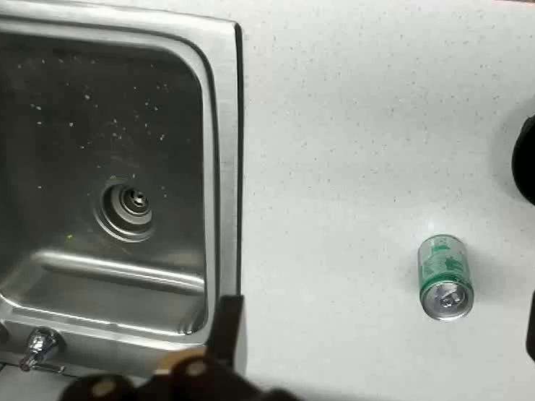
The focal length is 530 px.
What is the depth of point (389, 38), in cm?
53.6
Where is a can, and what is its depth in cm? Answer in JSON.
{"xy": [445, 284], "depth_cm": 56.0}
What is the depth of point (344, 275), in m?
0.694
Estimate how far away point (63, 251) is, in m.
0.921
